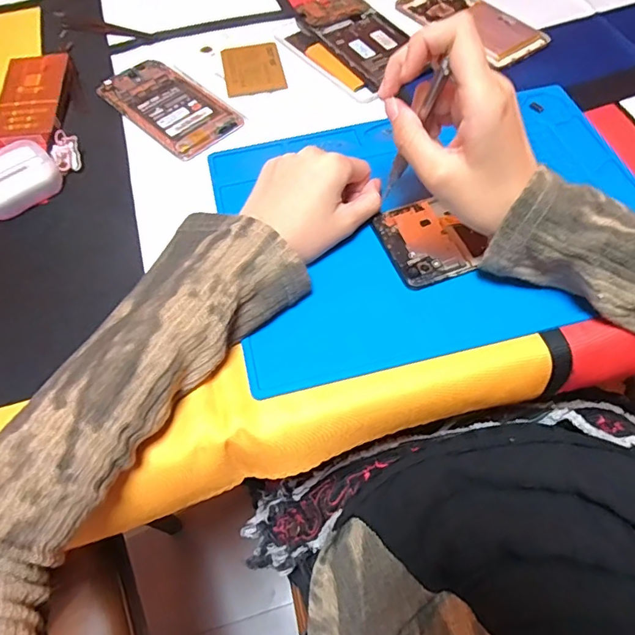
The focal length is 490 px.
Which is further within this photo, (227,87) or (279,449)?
(227,87)

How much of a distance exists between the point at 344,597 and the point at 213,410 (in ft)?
0.513

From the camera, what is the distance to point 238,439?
29.3cm

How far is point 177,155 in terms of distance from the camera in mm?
418

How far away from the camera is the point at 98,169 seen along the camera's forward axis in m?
0.416

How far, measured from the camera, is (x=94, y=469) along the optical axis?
252 millimetres

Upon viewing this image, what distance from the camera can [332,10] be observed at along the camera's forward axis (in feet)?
1.645

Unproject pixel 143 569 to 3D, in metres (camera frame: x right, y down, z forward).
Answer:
(-0.303, 0.439, 0.854)

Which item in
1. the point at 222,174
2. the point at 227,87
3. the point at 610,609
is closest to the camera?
the point at 610,609

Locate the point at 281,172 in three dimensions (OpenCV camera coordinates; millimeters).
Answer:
(-25, -100, 341)

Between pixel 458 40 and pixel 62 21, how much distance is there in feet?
1.543

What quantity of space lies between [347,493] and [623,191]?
0.319m

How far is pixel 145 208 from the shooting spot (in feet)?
1.274

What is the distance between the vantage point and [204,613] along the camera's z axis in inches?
35.30

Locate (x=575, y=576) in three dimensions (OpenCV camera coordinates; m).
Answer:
(0.151, 0.151, 0.286)

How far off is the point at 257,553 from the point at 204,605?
618 mm

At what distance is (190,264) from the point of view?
30.7cm

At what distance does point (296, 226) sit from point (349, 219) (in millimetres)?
43

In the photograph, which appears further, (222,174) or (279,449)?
(222,174)

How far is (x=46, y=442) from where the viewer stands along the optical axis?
0.245 metres

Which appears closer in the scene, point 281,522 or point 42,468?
point 42,468

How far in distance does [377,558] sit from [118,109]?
1.421ft

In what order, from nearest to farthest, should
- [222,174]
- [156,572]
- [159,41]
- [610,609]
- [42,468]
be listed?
[42,468], [610,609], [222,174], [159,41], [156,572]
